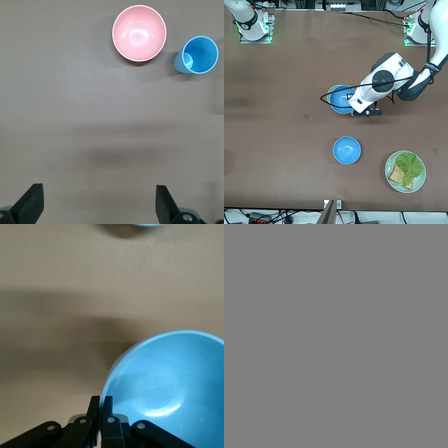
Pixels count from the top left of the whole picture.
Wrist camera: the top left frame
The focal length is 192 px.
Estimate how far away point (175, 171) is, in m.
0.57
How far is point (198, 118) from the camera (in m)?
0.56
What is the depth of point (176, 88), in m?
0.54
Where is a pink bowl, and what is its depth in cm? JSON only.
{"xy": [139, 33], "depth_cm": 51.0}
